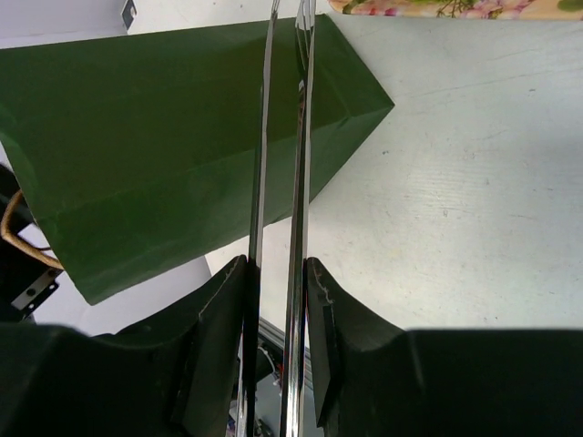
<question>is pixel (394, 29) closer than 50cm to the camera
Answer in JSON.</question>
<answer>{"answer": true}</answer>
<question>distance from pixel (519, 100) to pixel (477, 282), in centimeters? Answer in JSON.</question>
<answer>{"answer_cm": 15.0}</answer>
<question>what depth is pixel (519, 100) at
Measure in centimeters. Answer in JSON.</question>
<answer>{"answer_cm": 22.7}</answer>
